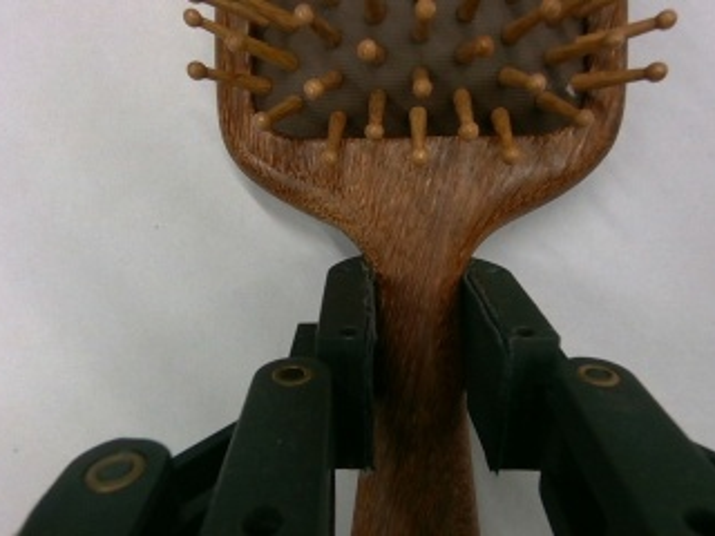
(1) From the camera, how far is the point at (x=88, y=157)?
[A] 58 millimetres
[B] 124 millimetres
[C] 267 millimetres
[D] 27 millimetres
Solution: [B] 124 millimetres
(2) From the camera, how far is the wooden hairbrush near (x=418, y=144)?
[A] 46 millimetres
[B] 86 millimetres
Solution: [B] 86 millimetres
(3) From the camera, how far is the point at (x=696, y=182)?
[A] 117 millimetres
[B] 208 millimetres
[C] 372 millimetres
Solution: [A] 117 millimetres
(4) From the camera, how far is the point at (x=284, y=405)?
[A] 64 millimetres
[B] 129 millimetres
Solution: [A] 64 millimetres
